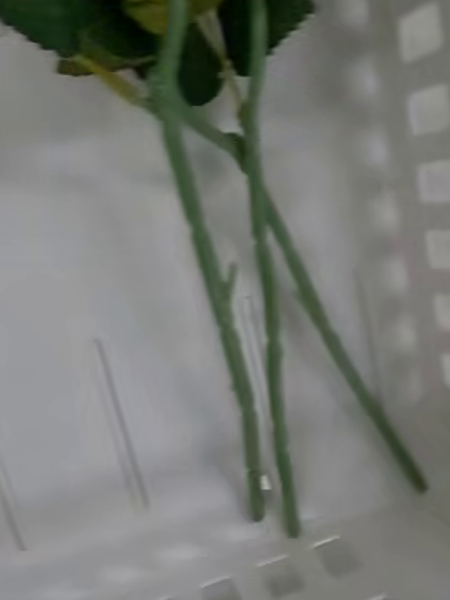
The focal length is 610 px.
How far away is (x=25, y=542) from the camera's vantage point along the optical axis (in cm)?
22.4

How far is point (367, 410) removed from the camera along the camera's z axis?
25.2 cm

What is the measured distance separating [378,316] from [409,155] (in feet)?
0.208

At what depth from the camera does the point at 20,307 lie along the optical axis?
0.215 metres

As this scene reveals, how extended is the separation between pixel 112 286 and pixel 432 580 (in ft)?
0.520

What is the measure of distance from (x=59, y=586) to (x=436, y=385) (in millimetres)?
175

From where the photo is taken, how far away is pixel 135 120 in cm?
21.7

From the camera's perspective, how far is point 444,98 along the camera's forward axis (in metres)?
0.210

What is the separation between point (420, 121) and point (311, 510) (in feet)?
0.519

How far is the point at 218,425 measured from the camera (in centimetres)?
23.8

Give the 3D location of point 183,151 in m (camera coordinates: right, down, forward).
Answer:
(-0.014, -0.050, 0.212)

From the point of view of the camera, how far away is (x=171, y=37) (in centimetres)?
16.8

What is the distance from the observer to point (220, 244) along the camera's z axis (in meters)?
0.229

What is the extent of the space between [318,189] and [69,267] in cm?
9.8

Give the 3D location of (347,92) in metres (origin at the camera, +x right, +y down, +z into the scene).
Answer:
(0.046, -0.077, 0.234)

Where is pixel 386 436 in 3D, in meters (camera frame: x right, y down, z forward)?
(0.069, 0.059, 0.253)

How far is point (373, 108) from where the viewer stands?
23.7cm

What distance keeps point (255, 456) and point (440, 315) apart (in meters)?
0.093
